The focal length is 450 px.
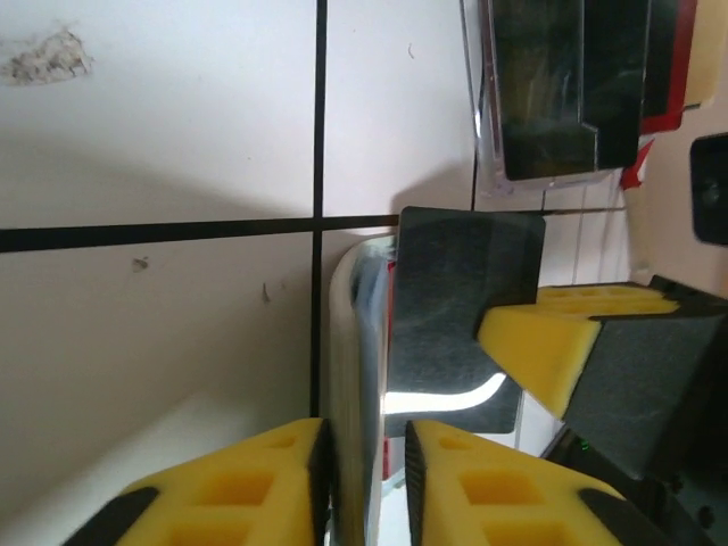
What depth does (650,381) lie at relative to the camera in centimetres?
13.8

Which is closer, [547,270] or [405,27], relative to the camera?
[405,27]

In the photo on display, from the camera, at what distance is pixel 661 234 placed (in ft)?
1.969

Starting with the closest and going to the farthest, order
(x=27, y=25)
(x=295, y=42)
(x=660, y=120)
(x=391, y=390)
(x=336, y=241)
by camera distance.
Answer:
(x=27, y=25) → (x=295, y=42) → (x=336, y=241) → (x=391, y=390) → (x=660, y=120)

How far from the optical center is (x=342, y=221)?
0.138 meters

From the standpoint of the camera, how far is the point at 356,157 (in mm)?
139

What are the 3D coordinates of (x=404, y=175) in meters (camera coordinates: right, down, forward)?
(0.015, -0.036, 0.160)

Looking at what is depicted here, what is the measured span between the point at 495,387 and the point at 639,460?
5.3 cm

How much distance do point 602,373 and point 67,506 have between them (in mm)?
143

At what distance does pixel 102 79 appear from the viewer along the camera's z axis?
0.267ft

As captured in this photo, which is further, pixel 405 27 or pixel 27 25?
pixel 405 27

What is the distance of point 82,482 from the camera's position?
89 mm

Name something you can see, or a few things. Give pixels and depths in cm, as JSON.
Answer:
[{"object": "dark card", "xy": [455, 286], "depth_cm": 16.3}]

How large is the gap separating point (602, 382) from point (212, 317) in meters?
0.118

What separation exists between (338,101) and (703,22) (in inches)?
7.22

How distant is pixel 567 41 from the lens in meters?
0.171

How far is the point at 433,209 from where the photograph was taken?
0.157m

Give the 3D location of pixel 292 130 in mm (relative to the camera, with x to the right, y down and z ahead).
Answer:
(-18, -38, 118)
